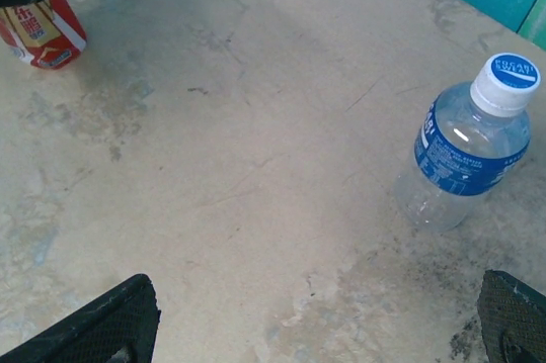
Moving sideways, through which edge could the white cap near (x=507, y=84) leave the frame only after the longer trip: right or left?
left
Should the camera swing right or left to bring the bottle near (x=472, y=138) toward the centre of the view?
right
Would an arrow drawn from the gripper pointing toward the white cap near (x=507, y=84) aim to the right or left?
right
